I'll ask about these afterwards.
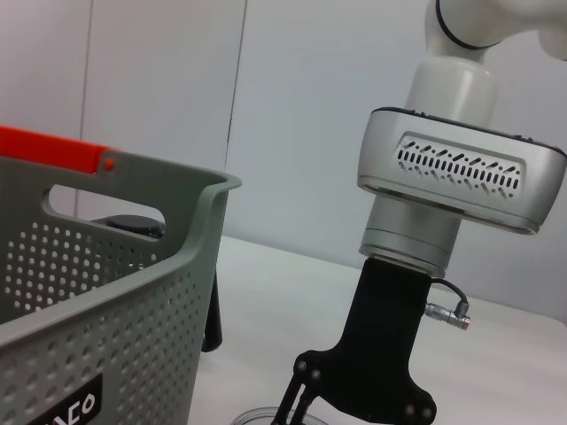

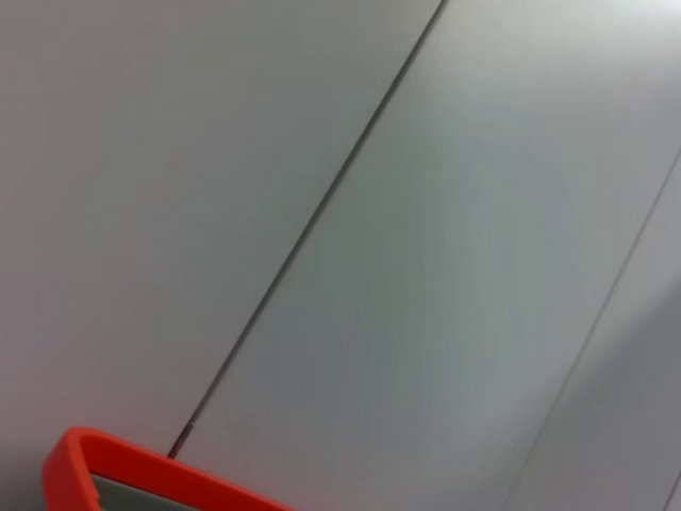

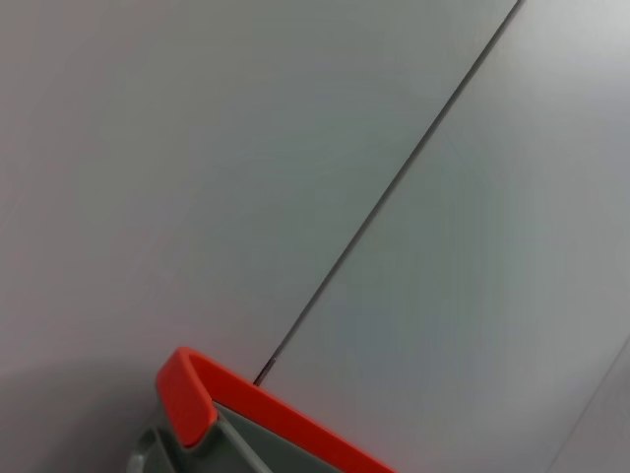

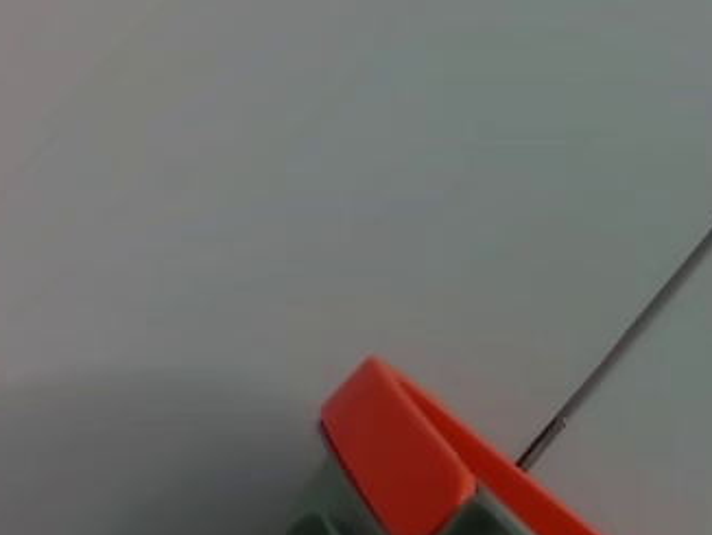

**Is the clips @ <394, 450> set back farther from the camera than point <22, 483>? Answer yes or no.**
no

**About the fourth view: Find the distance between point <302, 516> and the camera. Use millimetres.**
roughly 348 mm

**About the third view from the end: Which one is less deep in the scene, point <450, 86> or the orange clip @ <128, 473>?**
the orange clip @ <128, 473>

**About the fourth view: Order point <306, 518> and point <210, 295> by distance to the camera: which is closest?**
point <306, 518>

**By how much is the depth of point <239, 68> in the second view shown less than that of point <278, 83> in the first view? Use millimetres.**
421 mm

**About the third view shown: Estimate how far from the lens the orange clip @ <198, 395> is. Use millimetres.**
roughly 324 mm

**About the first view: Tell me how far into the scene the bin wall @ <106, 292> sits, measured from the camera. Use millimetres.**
roughly 232 mm

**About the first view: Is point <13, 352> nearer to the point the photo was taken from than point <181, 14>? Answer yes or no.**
yes

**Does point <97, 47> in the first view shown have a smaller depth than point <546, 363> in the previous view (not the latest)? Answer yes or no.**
no

